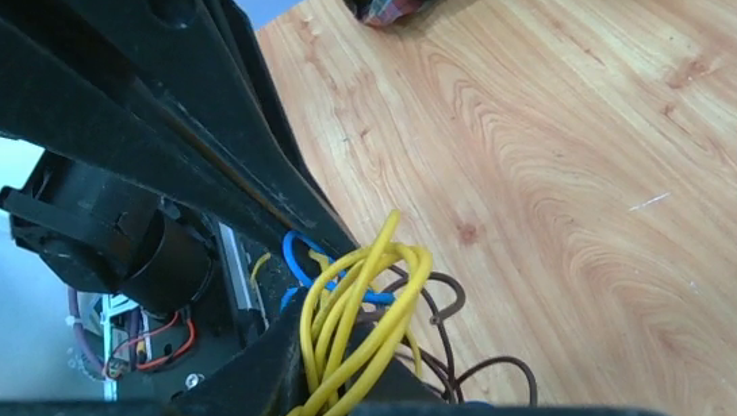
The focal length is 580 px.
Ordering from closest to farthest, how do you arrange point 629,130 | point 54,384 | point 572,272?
1. point 572,272
2. point 629,130
3. point 54,384

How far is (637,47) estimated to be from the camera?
1.291 ft

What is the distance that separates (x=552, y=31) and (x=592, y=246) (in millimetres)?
182

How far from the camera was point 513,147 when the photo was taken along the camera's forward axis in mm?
390

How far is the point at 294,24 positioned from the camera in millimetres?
575

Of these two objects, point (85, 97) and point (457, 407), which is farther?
point (85, 97)

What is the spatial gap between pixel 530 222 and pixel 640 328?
88mm

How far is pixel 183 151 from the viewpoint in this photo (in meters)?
0.118

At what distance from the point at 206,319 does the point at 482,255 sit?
7.76 inches

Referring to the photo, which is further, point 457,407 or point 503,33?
point 503,33

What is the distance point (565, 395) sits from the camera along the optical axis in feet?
0.962

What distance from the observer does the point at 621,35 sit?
0.404m

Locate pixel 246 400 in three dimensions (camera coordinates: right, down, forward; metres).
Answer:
(-0.016, 0.026, 0.076)

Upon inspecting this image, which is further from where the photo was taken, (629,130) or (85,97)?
(629,130)

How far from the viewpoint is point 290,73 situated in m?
0.536

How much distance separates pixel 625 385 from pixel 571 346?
1.26 inches

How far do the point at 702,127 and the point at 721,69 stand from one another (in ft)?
0.147

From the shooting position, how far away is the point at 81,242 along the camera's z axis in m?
0.318

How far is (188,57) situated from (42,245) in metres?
0.263

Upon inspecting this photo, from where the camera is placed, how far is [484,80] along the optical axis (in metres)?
0.433

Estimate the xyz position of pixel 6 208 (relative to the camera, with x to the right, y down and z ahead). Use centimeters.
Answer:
(-19.3, 0.0, 30.2)

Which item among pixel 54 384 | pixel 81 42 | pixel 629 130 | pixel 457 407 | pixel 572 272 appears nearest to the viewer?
pixel 457 407

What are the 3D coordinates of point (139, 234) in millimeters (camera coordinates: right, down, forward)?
(-138, 16, 347)
